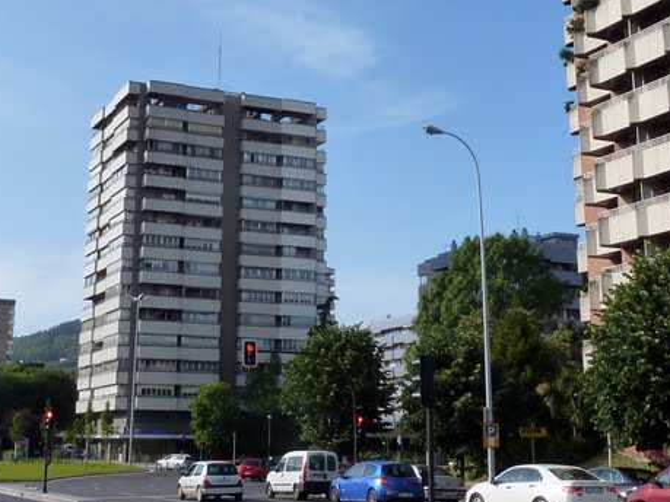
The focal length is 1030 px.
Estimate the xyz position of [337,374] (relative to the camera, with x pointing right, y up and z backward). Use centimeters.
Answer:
(11, -651, -5627)

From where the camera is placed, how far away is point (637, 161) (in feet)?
151

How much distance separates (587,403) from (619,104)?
15.9 meters

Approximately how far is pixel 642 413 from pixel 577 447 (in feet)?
43.0

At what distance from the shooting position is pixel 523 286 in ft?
216

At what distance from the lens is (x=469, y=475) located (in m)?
47.1

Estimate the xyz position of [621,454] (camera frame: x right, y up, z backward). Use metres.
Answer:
(12.24, -8.61, -45.92)

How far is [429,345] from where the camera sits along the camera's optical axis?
48.5 metres

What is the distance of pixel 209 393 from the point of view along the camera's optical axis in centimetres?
8041

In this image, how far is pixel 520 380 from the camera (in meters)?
47.7

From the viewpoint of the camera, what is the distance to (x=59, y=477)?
60.4 meters

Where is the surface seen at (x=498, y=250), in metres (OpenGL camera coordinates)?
(10.43, 0.16, -66.68)

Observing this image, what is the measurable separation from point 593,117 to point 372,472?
974 inches

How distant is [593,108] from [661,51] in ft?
25.8

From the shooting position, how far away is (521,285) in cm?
6610

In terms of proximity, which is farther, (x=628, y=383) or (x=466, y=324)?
(x=466, y=324)

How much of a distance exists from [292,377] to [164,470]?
78.7ft

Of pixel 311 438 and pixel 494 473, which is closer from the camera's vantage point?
pixel 494 473

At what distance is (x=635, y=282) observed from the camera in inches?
1393

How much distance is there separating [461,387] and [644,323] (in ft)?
43.1
